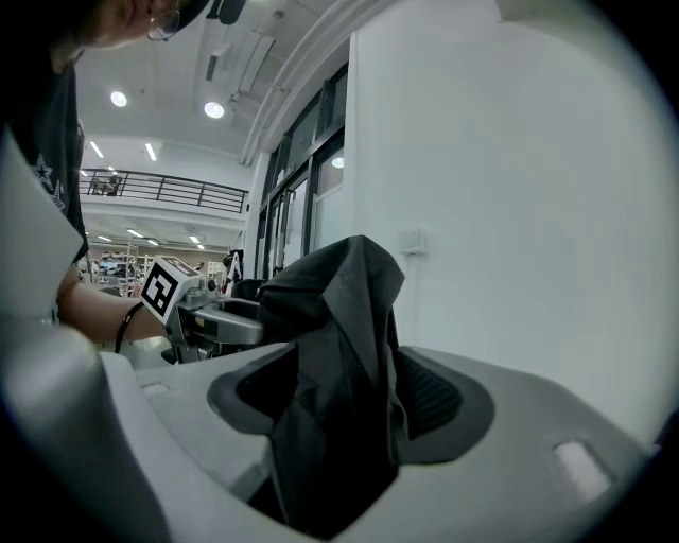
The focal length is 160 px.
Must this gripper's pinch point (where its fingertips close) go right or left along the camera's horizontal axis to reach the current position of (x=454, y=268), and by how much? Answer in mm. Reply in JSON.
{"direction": "right", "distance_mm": 362}

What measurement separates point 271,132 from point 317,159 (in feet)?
9.574

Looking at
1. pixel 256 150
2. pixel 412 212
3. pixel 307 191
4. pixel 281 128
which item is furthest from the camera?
pixel 256 150

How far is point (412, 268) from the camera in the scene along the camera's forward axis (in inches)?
21.84

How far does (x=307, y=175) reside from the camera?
81.26 inches

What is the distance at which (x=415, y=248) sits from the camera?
1.723 feet

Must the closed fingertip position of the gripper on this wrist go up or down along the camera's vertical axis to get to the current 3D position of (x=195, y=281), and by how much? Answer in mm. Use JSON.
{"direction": "up", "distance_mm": 32}

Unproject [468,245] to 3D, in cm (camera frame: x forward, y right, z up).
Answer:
(41.3, 38.8, 6.8)

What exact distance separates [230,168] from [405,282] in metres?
6.179

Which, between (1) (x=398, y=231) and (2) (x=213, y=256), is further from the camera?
(2) (x=213, y=256)

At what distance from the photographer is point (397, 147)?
61.6 centimetres

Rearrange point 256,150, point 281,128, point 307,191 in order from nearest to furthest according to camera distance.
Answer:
point 307,191 → point 281,128 → point 256,150

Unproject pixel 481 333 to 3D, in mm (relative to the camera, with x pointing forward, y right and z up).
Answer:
(358, 404, -191)

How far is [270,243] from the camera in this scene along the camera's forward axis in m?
3.049

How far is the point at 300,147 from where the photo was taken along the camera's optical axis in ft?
8.767

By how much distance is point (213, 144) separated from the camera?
3.486 meters

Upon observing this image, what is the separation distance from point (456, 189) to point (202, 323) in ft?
2.368

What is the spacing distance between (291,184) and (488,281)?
273.4 centimetres

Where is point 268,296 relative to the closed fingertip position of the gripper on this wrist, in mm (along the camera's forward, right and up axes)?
(49, -67, 24)

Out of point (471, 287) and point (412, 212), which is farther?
point (412, 212)

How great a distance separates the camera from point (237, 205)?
14.204ft

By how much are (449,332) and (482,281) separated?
186 mm

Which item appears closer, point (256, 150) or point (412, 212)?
point (412, 212)

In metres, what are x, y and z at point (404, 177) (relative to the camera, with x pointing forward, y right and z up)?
(0.592, 0.263, 0.376)

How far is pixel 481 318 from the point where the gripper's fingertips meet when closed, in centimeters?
49.5

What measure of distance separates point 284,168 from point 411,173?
3796mm

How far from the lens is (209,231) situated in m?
4.309
